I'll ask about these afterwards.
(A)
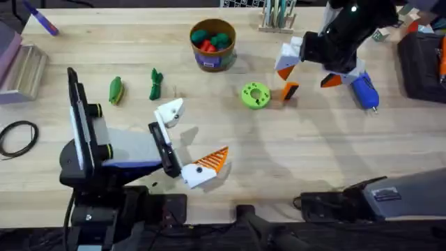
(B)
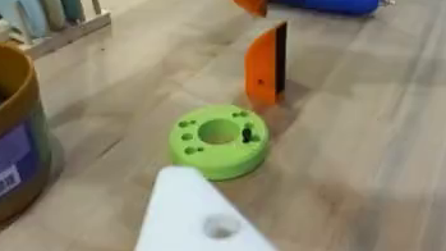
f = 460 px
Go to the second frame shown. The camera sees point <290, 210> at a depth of 370 millimetres.
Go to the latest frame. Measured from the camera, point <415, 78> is 508 millimetres away.
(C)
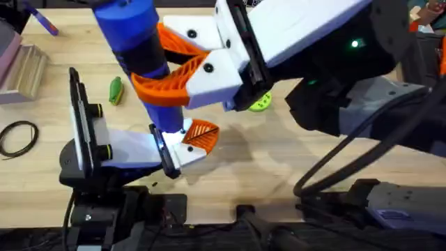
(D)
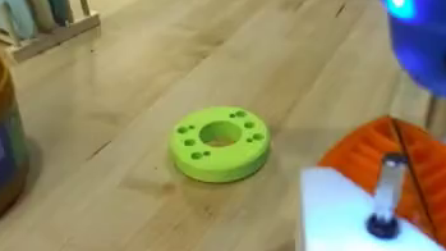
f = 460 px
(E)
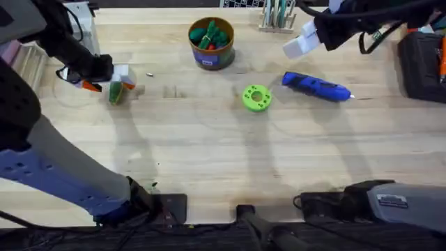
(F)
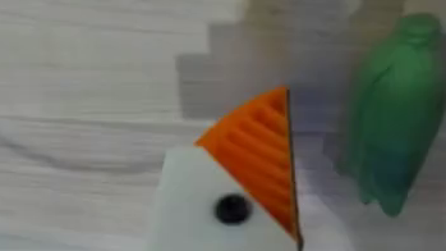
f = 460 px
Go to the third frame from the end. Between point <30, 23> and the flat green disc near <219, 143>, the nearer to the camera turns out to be the flat green disc near <219, 143>.
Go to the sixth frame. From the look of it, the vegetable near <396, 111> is 161 millimetres from the camera.
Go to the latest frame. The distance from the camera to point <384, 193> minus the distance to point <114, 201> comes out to -34 millimetres.
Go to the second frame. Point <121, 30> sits 638 millimetres from the camera.
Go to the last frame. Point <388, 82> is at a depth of 157 millimetres.
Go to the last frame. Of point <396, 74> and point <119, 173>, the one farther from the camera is point <119, 173>.
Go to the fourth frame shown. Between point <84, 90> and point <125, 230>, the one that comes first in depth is point <125, 230>.
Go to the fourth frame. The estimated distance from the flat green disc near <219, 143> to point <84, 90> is 179 millimetres.
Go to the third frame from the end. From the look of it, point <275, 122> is 461 millimetres from the camera.
